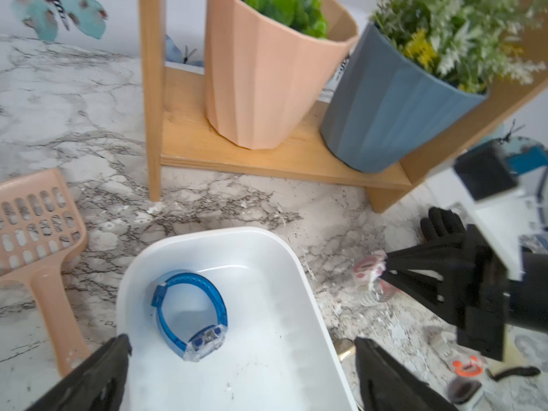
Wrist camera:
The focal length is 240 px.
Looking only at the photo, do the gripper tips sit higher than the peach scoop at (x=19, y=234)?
No.

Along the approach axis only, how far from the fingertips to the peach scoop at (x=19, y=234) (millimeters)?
Something like 140 mm.

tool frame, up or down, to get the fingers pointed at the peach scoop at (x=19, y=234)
It's down in the gripper's frame.

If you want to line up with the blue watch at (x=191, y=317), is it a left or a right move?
left

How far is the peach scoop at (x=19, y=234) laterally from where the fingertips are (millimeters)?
220 mm left, roughly.

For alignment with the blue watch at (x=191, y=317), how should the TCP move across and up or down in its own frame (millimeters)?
Move 49 mm left and 106 mm down.

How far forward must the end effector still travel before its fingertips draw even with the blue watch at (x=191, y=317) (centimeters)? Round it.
11 cm.

